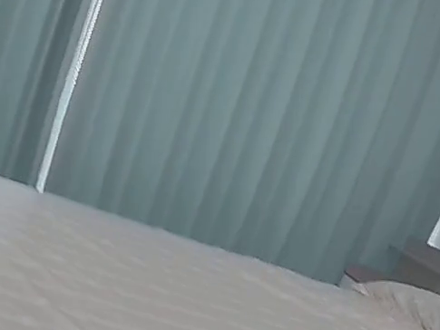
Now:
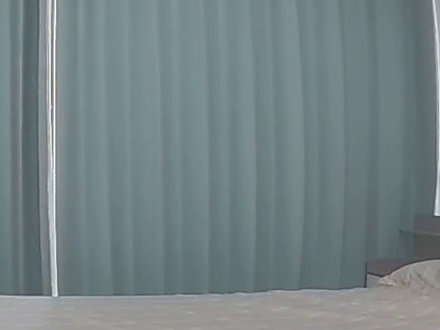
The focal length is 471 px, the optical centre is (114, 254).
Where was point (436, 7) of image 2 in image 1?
out of view
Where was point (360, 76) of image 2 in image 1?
[411, 83]
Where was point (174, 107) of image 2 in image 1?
[220, 43]
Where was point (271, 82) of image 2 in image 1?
[324, 54]
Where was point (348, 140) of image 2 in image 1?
[376, 139]
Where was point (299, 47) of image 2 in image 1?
[364, 31]
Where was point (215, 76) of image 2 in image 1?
[271, 27]
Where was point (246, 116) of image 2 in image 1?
[287, 78]
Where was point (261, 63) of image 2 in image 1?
[321, 32]
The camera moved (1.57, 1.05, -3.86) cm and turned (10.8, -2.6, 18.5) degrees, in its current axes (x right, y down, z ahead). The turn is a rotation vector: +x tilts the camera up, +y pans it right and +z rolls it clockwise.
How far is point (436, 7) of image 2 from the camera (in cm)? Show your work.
Match in image 1: out of view, so can't triangulate
Depth by eye: about 180.7 cm
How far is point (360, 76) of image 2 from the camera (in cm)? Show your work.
Match in image 1: (411, 83)
Lens distortion: too large to triangulate
Depth by eye: about 188.7 cm
